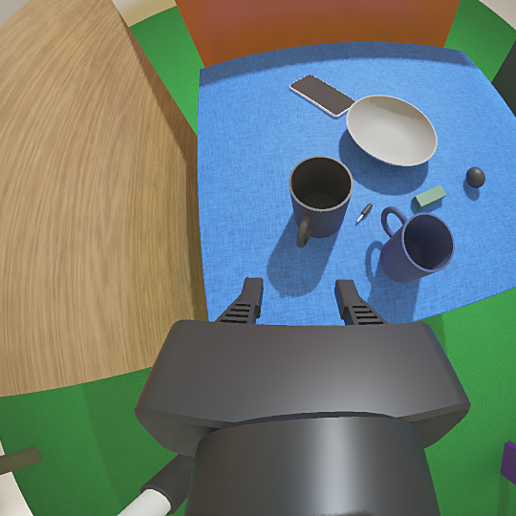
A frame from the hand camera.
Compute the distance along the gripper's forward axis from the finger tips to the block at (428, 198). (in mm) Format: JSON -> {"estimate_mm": 272}
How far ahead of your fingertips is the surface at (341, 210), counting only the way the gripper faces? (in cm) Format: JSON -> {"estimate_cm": 19.2}
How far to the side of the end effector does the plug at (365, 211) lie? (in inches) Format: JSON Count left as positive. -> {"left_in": -4.9}
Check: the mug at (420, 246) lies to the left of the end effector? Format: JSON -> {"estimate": false}
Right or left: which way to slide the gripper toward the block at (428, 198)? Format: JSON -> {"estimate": "right"}
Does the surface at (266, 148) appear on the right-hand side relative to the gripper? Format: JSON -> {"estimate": false}
